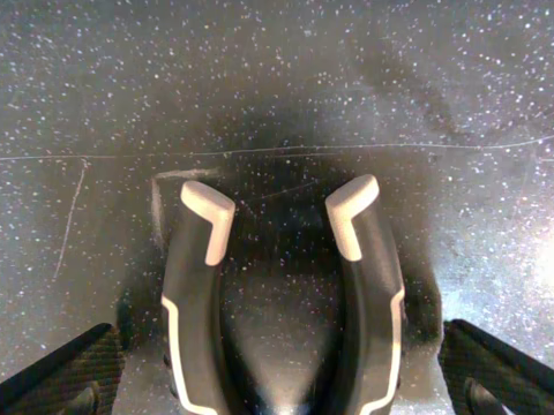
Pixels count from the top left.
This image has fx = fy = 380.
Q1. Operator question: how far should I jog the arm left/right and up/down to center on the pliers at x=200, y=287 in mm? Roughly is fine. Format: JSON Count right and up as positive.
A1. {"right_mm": -16, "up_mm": 23}

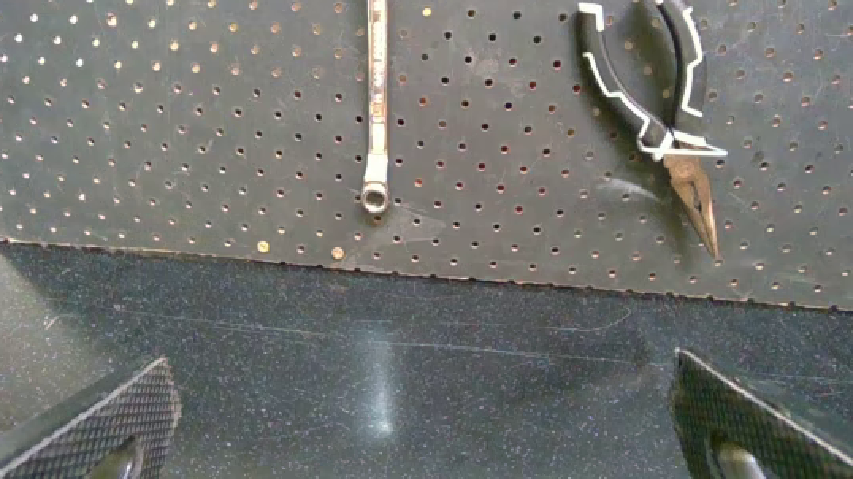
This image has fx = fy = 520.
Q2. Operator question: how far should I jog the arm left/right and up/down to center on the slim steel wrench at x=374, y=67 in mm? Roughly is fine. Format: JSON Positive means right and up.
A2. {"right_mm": -36, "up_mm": 6}

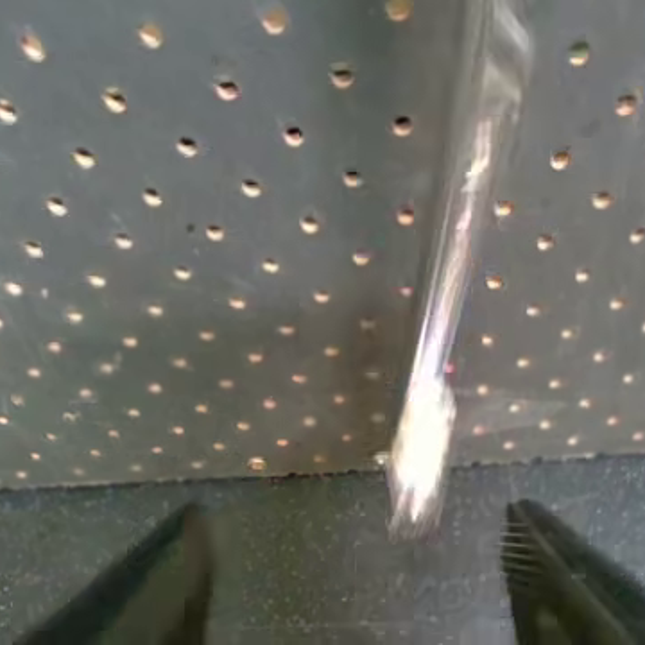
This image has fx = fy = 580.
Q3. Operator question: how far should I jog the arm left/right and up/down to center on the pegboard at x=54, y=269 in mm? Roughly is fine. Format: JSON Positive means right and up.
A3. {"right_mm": -90, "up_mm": 14}

